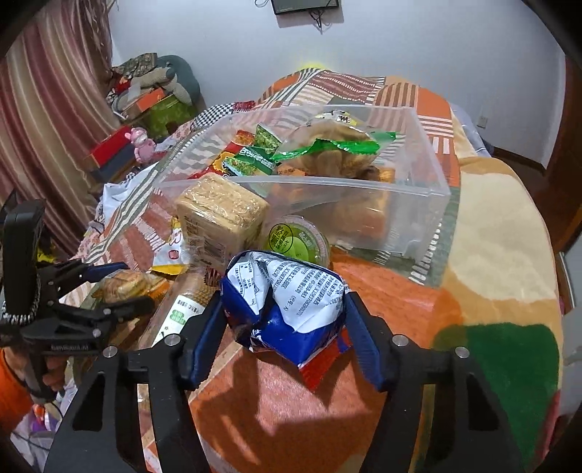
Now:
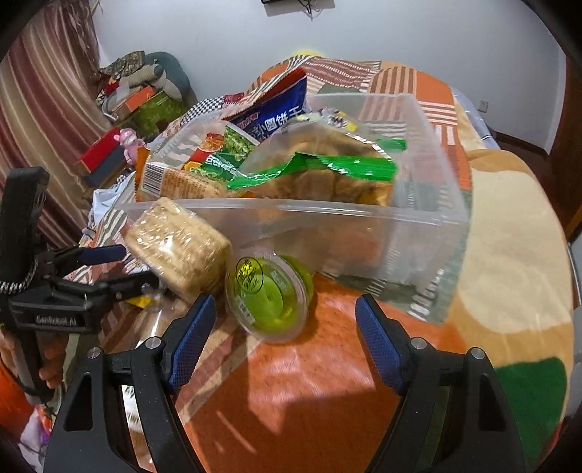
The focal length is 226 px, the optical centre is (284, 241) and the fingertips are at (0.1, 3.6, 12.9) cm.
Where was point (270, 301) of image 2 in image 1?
[298, 257]
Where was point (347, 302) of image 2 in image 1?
[360, 269]
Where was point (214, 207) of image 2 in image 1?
[252, 182]
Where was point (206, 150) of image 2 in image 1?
[238, 144]
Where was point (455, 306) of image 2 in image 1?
[448, 276]
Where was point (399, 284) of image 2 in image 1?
[400, 257]
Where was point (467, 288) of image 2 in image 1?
[458, 264]
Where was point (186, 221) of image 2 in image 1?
[233, 188]
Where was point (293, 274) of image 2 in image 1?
[317, 233]
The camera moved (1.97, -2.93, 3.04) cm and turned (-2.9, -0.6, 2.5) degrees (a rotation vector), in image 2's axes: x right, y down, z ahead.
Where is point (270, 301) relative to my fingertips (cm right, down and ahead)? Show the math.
Same point in image 1: (298, 257)
Lens distortion: small
Without the rotation = (298, 257) rotated by (2.9, 0.6, -2.5) degrees = (301, 245)
Shift in y = 245 - 301 = -56 px
Pixels from centre = 245 - 241 = 4 px
Depth = (focal length * move down - pixels from centre * move ahead) / shift = (226 * (-2.93) - 4 * 3.04) / (-56) = (-662.18 - 12.16) / (-56) = -674.34 / (-56) = 12.0 cm
Right of the camera = (x - centre x) * depth / focal length = (270 - 284) * 12.0 / 226 = -0.7 cm
Down from the camera = (y - centre y) * depth / focal length = (301 - 241) * 12.0 / 226 = 3.2 cm
Offset = (right, down, depth) - fingertips = (-0.7, 3.2, 12.0) - (0.1, 3.6, 12.9) = (-0.8, -0.4, -0.9) cm
Between the fingers? yes
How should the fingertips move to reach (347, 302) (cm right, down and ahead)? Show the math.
Same point in image 1: (360, 269)
Lens distortion: small
Without the rotation = (360, 269) rotated by (2.9, 0.6, -2.5) degrees = (363, 254)
Shift in y = 254 - 302 = -48 px
Pixels from centre = 254 - 241 = 13 px
Depth = (focal length * move down - pixels from centre * move ahead) / shift = (226 * (-2.93) - 13 * 3.04) / (-48) = (-662.18 - 39.52) / (-48) = -701.7 / (-48) = 14.6 cm
Right of the camera ≈ 4.4 cm
Down from the camera ≈ 4.2 cm
Offset = (right, down, depth) - fingertips = (4.4, 4.2, 14.6) - (0.1, 3.6, 12.9) = (4.3, 0.6, 1.7) cm
Between the fingers? maybe
